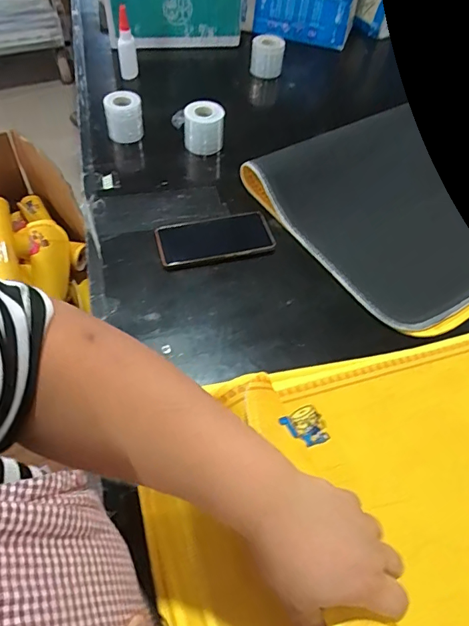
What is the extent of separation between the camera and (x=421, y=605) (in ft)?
1.29

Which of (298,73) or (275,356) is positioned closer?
(275,356)

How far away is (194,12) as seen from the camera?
919mm

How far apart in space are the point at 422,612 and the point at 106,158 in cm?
72.7

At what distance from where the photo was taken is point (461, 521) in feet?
1.42

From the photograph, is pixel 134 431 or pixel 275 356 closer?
pixel 134 431

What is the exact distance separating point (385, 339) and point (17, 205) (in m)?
1.16

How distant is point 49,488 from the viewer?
0.708 feet

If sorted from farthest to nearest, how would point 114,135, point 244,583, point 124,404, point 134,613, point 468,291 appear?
point 114,135
point 468,291
point 244,583
point 124,404
point 134,613

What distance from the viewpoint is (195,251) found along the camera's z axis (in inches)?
25.29

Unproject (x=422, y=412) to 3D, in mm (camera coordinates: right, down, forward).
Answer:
(200, 105, 490)

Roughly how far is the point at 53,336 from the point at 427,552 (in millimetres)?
372

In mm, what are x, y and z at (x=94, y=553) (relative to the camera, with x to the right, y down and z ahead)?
(-68, 117, 225)

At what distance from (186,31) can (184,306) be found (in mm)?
698

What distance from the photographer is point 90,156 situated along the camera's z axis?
755 millimetres

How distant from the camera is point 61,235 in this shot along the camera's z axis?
41.23 inches

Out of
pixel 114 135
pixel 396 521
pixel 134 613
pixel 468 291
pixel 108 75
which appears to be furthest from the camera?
pixel 108 75

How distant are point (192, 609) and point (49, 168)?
1177 millimetres

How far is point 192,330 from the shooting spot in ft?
1.91

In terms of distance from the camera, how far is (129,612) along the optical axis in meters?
0.23

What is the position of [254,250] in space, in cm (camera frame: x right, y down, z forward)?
(2.9, -9.1, 65.5)

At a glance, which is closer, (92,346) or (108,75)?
(92,346)

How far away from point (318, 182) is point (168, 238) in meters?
0.25
